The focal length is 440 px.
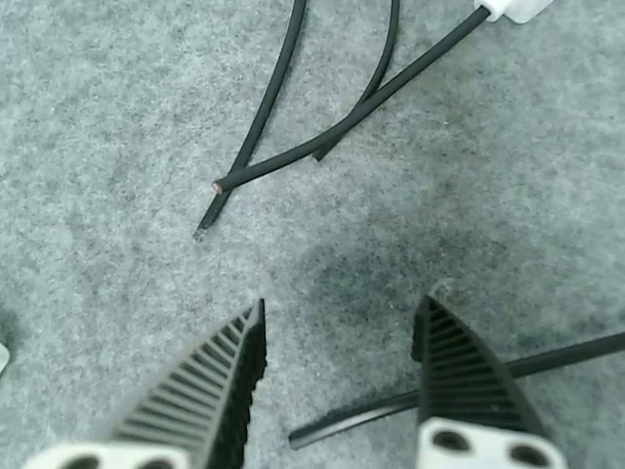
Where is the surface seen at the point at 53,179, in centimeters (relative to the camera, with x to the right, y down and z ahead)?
(-8.5, -1.8, 15.2)

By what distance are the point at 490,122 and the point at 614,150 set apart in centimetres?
3.9

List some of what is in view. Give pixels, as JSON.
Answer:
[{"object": "black cord", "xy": [529, 365]}]

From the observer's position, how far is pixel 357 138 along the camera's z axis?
14.2 cm

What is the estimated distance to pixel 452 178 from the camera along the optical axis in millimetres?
138

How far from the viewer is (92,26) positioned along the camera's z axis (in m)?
0.159

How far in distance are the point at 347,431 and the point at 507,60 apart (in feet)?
0.409

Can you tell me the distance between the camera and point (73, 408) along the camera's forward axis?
0.469ft

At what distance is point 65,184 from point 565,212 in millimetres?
162

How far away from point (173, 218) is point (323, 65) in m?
0.071

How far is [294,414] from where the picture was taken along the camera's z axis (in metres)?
0.135

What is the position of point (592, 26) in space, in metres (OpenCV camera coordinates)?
(0.092, -0.065, 0.141)

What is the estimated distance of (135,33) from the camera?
15.7 centimetres

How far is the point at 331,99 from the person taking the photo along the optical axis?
0.478ft

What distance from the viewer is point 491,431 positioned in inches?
2.88
